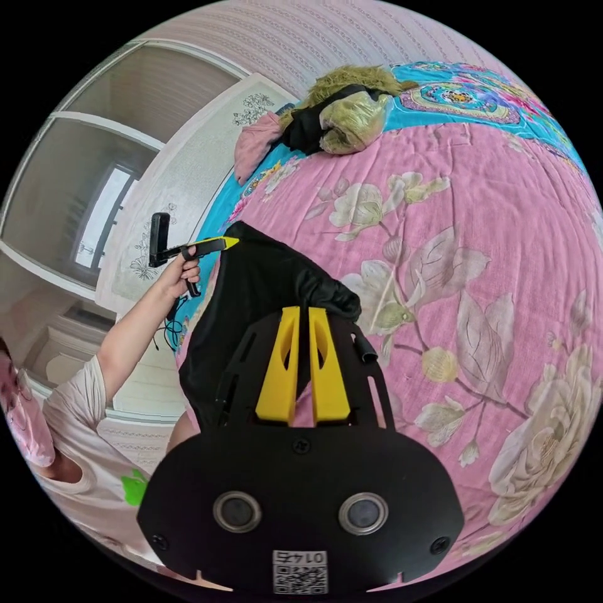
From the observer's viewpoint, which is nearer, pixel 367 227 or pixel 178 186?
pixel 367 227

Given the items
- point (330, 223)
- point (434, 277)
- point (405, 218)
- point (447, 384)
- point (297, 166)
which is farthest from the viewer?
point (297, 166)

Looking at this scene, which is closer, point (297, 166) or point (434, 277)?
point (434, 277)

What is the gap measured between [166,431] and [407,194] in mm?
2334

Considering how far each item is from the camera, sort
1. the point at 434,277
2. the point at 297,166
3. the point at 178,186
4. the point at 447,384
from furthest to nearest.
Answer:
the point at 178,186 > the point at 297,166 > the point at 434,277 > the point at 447,384

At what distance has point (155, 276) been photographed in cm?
88.1

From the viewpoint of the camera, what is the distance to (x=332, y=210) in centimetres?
27.8

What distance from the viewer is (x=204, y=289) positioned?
64.5 cm

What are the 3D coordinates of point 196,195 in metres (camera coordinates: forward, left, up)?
(0.875, 0.654, 0.719)

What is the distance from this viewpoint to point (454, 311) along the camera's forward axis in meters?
0.141

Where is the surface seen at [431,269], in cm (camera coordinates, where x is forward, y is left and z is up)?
(16.4, -14.9, 4.4)

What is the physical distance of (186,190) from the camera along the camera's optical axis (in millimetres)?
823

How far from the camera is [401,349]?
0.169m

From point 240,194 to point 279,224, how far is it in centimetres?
58.9

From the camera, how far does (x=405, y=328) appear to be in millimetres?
171

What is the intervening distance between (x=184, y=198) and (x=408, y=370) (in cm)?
131.6

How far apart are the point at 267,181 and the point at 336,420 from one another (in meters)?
0.728

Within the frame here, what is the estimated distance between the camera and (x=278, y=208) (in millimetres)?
405

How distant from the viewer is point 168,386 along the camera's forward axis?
1268mm

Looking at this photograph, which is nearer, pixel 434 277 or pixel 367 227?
pixel 434 277

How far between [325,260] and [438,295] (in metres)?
0.163

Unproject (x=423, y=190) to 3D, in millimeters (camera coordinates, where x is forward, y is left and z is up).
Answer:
(178, -173, 165)

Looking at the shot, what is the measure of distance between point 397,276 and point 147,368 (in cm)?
174.8
